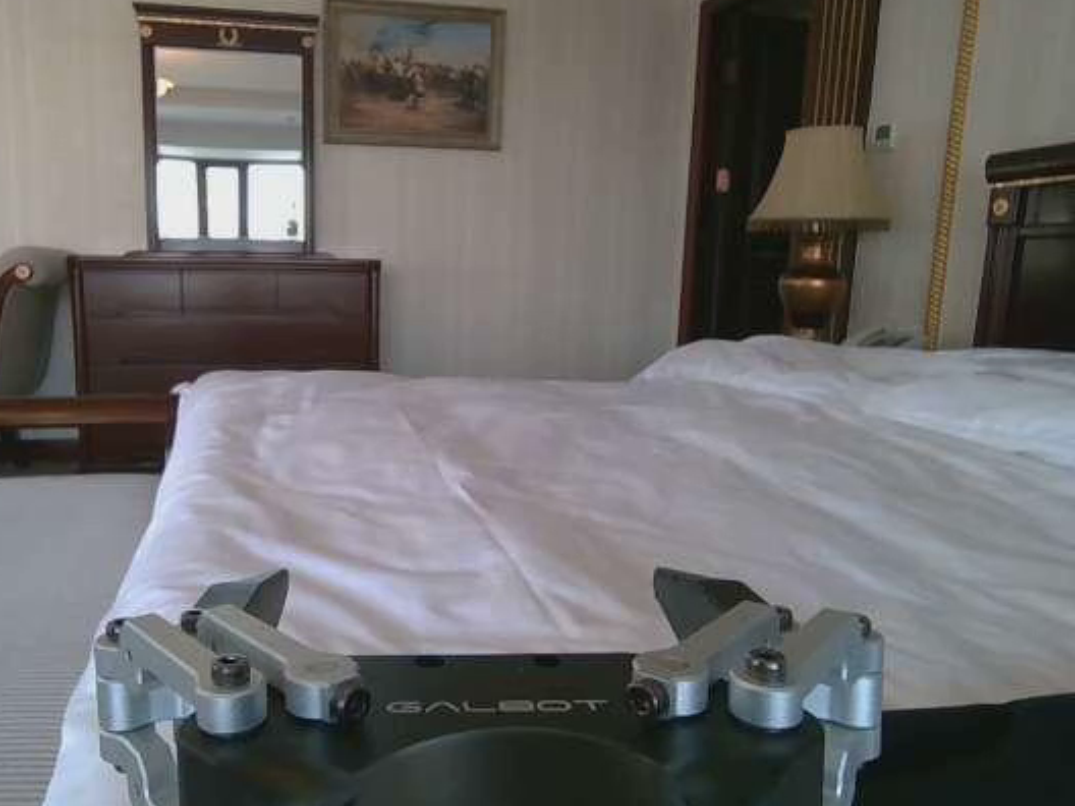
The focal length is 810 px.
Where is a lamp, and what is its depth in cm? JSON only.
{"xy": [821, 196], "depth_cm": 249.4}
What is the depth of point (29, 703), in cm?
75.2
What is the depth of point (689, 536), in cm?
73.5
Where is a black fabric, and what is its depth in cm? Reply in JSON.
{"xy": [966, 796], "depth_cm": 36.0}
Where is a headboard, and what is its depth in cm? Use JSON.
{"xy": [1029, 273], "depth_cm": 212.0}
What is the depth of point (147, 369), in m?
3.02
